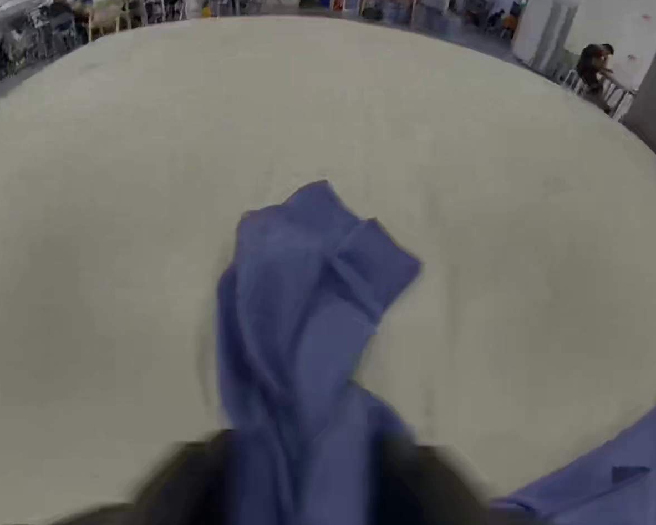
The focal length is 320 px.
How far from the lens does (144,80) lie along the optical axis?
339 millimetres

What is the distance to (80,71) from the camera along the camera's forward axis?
41.8cm

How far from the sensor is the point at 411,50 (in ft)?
1.785

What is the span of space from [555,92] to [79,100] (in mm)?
1043

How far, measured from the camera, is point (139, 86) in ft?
1.064

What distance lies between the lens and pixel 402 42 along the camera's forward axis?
58.4cm

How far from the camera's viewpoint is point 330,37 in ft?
1.740

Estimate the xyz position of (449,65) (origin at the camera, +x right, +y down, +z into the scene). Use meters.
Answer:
(0.236, -0.387, 0.511)

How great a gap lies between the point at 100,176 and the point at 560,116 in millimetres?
724

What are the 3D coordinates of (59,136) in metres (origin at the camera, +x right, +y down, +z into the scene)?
(-0.290, -0.151, 0.247)

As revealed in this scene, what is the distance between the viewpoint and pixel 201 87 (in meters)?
0.310

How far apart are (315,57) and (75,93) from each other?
369 millimetres

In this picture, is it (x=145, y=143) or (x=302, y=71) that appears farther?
(x=302, y=71)

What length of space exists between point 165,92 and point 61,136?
0.424 feet

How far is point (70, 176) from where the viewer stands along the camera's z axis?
0.202m

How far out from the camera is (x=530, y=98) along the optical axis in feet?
1.610

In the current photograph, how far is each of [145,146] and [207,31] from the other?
51.8cm

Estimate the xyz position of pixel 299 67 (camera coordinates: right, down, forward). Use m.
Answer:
(-0.034, -0.260, 0.369)

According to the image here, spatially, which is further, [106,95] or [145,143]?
[106,95]

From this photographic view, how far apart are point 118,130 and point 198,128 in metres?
0.090
